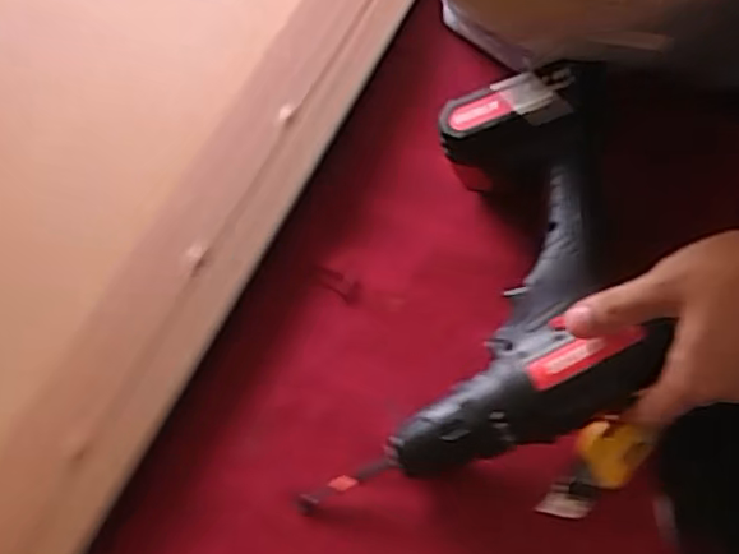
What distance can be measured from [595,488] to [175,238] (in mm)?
312

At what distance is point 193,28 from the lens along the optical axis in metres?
0.641

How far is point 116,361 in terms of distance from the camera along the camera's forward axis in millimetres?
509

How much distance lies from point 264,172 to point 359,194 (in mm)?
67

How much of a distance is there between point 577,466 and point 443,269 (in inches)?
6.01

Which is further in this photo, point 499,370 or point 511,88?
point 511,88

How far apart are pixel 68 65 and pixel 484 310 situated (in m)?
0.376

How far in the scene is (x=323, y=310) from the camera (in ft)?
1.691

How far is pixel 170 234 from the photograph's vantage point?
0.547 meters

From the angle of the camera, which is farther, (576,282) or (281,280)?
(281,280)

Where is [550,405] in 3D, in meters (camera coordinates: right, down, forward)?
(0.096, 0.068, 0.414)

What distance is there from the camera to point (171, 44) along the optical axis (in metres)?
0.638

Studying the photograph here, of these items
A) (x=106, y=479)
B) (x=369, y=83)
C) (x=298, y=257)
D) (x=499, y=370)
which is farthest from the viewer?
(x=369, y=83)

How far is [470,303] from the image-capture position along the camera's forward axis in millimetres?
517

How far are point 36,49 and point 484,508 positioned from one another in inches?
18.96

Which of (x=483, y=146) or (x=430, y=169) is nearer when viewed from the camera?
(x=483, y=146)

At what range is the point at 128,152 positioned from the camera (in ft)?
1.996

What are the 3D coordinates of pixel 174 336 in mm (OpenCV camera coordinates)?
(-123, 37, 513)

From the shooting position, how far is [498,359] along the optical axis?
1.462 ft

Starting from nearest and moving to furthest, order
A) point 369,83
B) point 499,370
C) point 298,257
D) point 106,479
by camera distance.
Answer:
point 499,370 < point 106,479 < point 298,257 < point 369,83

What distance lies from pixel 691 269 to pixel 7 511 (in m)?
0.404

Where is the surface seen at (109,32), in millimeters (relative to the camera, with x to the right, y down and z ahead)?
(-206, -195, 649)

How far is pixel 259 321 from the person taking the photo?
1.683ft
